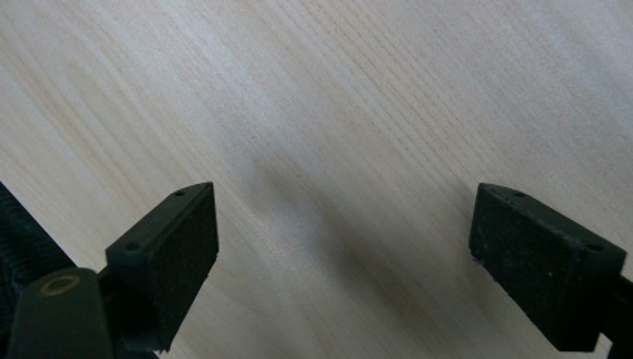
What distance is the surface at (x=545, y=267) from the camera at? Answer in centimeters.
6.6 centimeters.
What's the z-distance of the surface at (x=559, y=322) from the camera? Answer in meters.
0.064 meters.
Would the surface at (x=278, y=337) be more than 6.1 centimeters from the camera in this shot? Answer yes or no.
Yes.
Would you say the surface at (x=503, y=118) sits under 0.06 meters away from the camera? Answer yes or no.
No.
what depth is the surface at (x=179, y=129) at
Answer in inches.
4.9 inches.
